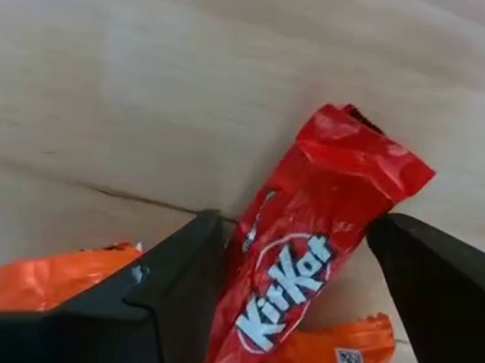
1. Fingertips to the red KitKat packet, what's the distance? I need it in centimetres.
1.3 centimeters
